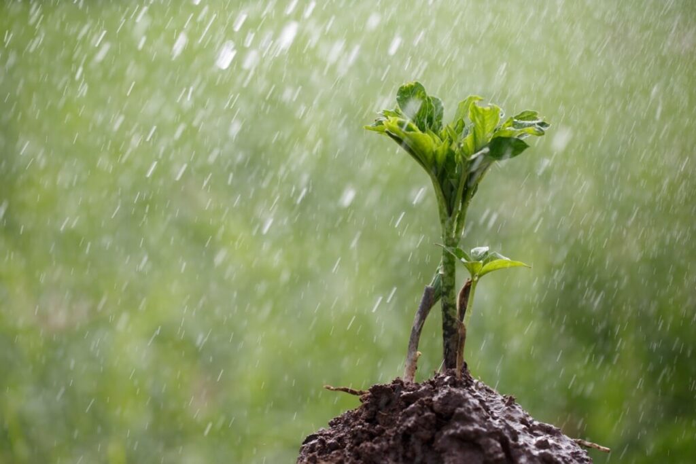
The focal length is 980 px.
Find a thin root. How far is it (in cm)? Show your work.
Location: (347, 390)
Opposite edges: (323, 386), (369, 393)
Size in pixels = √((369 - 323)² + (393 - 386)²) = 47 px
True size ≈ 3.0 cm
Depth = focal length × true size / size in pixels = 980 × 3.0 / 47 = 62.6 cm
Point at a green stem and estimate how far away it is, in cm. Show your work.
Location: (470, 301)
Opposite edges: (465, 326), (474, 277)
Size in pixels = √((474 - 465)² + (326 - 277)²) = 50 px
True size ≈ 3.2 cm
Depth = focal length × true size / size in pixels = 980 × 3.2 / 50 = 62.7 cm
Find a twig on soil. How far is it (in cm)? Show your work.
Location: (416, 332)
Opposite edges: (406, 381), (429, 285)
Size in pixels = √((429 - 406)² + (381 - 285)²) = 99 px
True size ≈ 6.5 cm
Depth = focal length × true size / size in pixels = 980 × 6.5 / 99 = 64.3 cm
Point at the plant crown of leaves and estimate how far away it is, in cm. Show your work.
Location: (455, 137)
Opposite edges: (366, 126), (526, 148)
Size in pixels = √((526 - 366)² + (148 - 126)²) = 162 px
True size ≈ 10.4 cm
Depth = focal length × true size / size in pixels = 980 × 10.4 / 162 = 62.9 cm
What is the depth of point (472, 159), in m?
0.620
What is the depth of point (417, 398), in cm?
59.6
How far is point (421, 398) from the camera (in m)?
0.588
